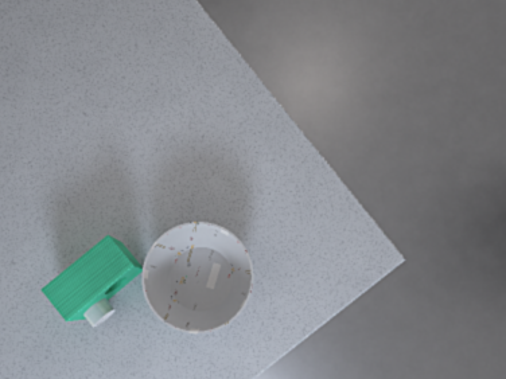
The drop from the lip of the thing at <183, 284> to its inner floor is 0.040 m.
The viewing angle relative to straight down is 15 degrees.
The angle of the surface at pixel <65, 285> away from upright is 90 degrees.
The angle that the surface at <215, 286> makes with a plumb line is 90 degrees.
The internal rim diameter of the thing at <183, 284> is 0.101 m.
